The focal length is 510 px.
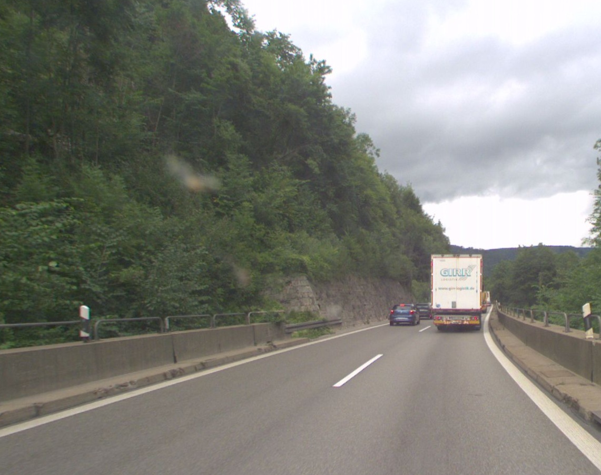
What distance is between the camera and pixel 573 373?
8594 millimetres

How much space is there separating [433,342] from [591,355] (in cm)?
1202

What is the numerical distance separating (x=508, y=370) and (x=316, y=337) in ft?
42.6

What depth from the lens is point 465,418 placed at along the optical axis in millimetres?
6224

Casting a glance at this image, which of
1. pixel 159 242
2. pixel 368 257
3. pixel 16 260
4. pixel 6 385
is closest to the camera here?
pixel 6 385

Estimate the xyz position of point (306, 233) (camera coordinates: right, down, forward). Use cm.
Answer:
(62, -23, 3306)

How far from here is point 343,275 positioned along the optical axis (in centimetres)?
3449

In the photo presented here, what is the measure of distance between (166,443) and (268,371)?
6.33 m

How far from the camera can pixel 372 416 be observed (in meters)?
6.81

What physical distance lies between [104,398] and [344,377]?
14.3 ft

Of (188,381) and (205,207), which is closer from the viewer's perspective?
(188,381)

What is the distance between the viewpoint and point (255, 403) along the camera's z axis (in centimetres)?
819

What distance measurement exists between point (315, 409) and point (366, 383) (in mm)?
2535

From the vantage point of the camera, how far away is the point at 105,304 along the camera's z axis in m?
16.7

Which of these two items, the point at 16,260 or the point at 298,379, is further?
the point at 16,260

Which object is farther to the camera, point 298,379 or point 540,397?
point 298,379

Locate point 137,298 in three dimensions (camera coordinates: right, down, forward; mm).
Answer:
(-4659, 1883, 16750)

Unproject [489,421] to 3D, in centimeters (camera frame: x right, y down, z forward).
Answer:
(242, 233, 604)

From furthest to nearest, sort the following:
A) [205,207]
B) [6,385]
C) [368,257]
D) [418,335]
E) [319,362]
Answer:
[368,257], [205,207], [418,335], [319,362], [6,385]

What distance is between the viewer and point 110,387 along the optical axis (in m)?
9.53

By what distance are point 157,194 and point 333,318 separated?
34.7ft

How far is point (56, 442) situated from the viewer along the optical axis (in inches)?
255

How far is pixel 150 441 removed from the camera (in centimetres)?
629
